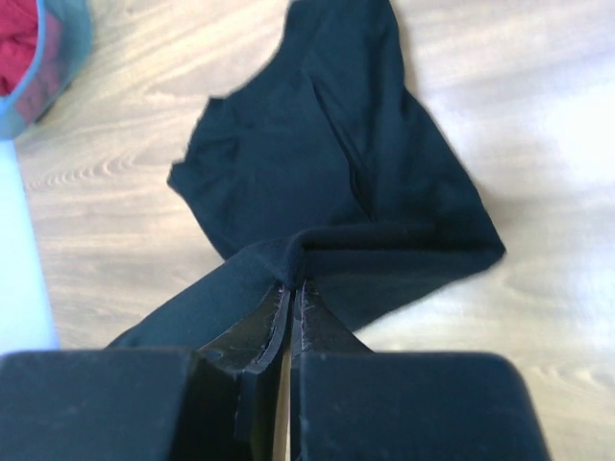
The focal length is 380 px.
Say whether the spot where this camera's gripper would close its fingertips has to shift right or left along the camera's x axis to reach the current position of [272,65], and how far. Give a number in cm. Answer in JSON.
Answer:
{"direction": "left", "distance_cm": 2.9}

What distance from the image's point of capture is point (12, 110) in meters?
0.490

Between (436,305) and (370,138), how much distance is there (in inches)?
5.81

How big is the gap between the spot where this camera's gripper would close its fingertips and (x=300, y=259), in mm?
12

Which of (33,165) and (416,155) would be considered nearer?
(416,155)

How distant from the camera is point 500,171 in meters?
0.272

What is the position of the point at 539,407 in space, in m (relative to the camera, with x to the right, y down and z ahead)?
(0.176, 0.133, 0.287)

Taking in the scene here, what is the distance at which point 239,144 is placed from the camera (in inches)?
14.98

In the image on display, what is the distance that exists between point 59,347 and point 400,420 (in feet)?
2.656

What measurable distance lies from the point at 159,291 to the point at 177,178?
160 millimetres

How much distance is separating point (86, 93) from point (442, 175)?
18.31 inches

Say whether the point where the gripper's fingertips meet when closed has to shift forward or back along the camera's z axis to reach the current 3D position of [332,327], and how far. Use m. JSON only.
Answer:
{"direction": "back", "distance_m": 0.058}

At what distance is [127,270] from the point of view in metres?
0.516

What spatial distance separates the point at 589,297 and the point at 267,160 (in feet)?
0.921

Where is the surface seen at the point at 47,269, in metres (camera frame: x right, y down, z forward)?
(-0.440, 0.061, 0.631)

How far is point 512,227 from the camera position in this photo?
0.899ft

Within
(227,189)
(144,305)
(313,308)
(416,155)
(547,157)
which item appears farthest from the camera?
(144,305)

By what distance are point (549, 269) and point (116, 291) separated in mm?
525

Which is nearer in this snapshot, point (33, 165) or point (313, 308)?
point (313, 308)

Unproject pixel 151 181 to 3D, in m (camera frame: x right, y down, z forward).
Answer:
(-0.192, -0.062, 0.460)

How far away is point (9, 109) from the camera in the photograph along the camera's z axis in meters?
0.483

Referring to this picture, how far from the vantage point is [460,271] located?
0.280 m

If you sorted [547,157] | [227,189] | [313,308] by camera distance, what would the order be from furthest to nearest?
[227,189] > [547,157] > [313,308]

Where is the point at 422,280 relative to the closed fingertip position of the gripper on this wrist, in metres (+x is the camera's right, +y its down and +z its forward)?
(0.087, 0.015, 0.127)

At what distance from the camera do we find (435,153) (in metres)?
0.286

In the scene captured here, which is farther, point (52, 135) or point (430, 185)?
point (52, 135)

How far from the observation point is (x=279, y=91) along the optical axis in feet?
1.138
